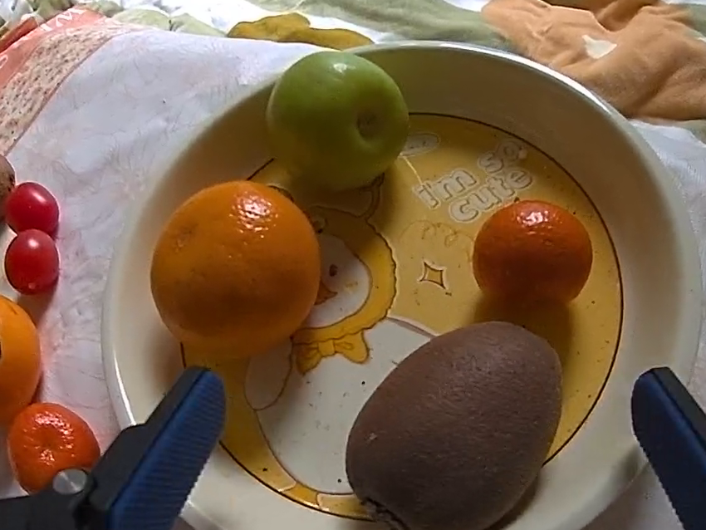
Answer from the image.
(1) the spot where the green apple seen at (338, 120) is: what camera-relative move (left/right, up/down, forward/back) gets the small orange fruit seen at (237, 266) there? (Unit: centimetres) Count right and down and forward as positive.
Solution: [2.3, -4.8, 3.3]
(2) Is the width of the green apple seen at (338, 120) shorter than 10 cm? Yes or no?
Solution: yes
